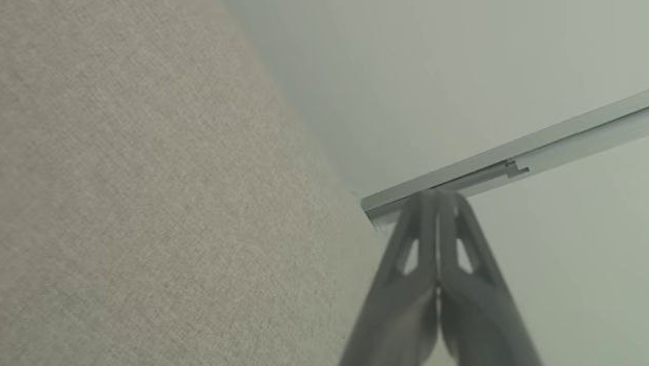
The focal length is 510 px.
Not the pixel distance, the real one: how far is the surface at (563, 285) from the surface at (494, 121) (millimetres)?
354 mm
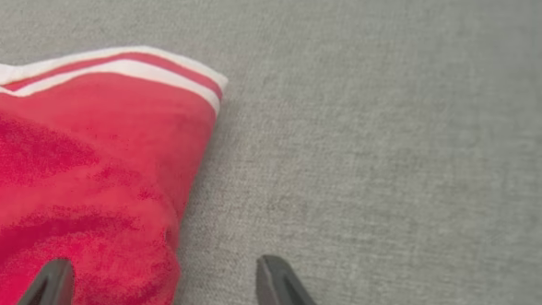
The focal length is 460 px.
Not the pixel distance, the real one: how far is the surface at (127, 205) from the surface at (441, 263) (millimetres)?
76 mm
